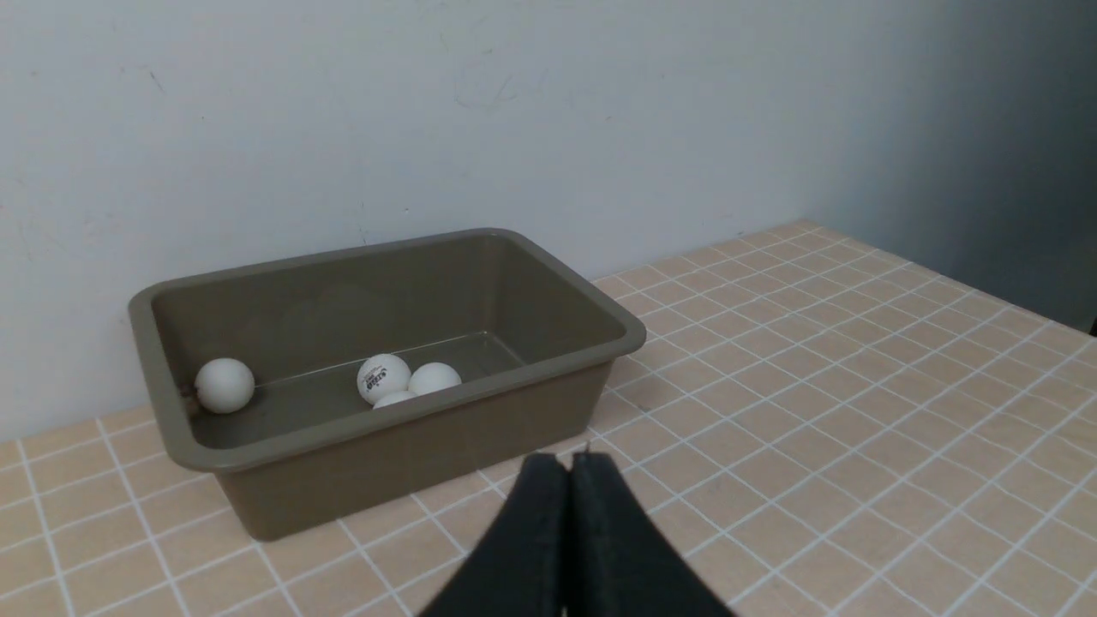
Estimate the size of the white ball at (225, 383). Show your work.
Physical span ≈ 3.9 cm
Endpoints: (225, 358), (225, 413)
Apparent span = 413 − 358 = 55 px
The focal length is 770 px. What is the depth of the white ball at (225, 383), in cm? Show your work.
Depth = focal length × physical span ÷ apparent span = 770 × 3.9 ÷ 55 = 54.6 cm
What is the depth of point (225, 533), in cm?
45.9
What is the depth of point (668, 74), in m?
0.737
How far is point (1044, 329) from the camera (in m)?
0.818
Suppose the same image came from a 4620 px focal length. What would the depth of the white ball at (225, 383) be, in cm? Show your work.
Depth = focal length × physical span ÷ apparent span = 4620 × 3.9 ÷ 55 = 327.6 cm
